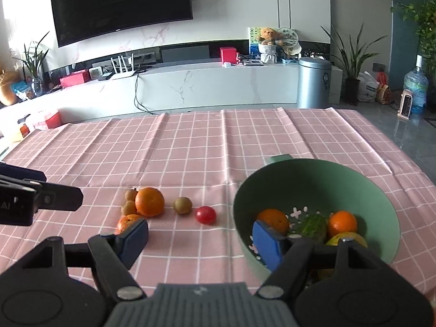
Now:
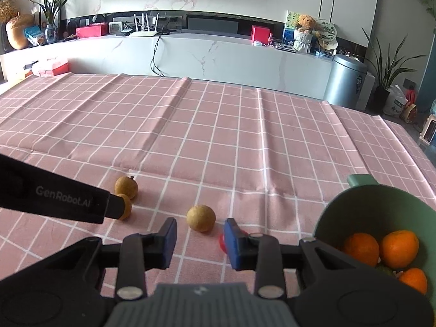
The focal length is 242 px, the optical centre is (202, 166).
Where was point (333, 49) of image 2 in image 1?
[298, 54]
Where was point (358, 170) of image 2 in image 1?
[304, 156]
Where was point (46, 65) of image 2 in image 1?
[38, 117]
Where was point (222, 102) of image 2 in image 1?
[194, 128]
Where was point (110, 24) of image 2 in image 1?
[91, 70]
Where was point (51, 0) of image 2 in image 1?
[32, 54]
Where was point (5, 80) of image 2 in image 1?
[0, 136]
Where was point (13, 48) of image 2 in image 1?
[3, 105]
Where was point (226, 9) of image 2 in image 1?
[193, 37]
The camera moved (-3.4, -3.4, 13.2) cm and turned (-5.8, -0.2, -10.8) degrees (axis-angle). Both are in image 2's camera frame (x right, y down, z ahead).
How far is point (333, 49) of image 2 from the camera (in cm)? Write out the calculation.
Same point in image 1: (298, 54)
Lens distortion: too large to triangulate
Depth ≈ 146.7 cm
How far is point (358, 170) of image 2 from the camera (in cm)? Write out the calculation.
Same point in image 1: (304, 156)
Lens distortion: too large to triangulate
Depth ≈ 32.0 cm
